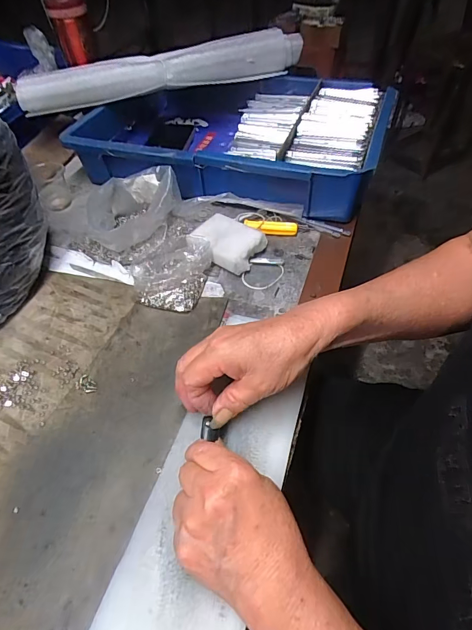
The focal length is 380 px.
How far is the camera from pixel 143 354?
0.38 meters

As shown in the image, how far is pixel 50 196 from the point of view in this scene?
561 millimetres

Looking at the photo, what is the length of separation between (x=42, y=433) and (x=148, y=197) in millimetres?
321

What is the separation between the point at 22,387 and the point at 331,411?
12.87 inches

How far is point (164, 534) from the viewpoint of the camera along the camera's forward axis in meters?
0.27

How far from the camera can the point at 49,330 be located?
410mm

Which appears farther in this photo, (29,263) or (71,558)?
(29,263)

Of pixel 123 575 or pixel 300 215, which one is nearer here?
pixel 123 575

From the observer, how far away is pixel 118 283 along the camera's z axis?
449 millimetres

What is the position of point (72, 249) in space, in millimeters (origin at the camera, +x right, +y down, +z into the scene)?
(-207, -82, 486)

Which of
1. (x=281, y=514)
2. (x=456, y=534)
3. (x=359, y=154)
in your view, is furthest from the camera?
(x=359, y=154)

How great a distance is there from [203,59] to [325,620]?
673mm

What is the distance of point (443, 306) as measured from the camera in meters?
0.31

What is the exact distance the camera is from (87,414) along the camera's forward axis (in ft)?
1.13

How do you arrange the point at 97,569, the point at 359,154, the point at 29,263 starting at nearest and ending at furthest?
the point at 97,569 < the point at 29,263 < the point at 359,154

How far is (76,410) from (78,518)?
9.4 centimetres

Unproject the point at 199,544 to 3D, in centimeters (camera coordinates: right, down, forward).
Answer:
(-2.2, 13.9, 22.7)

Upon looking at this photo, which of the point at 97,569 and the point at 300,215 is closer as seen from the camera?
the point at 97,569

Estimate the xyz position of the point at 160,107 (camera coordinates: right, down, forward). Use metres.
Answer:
(-0.137, -0.378, 0.706)

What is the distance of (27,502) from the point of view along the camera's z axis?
11.66 inches

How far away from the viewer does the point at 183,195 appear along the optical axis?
535 millimetres

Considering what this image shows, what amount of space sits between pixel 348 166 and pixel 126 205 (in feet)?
0.96

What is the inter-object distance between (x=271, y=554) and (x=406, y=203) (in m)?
1.68
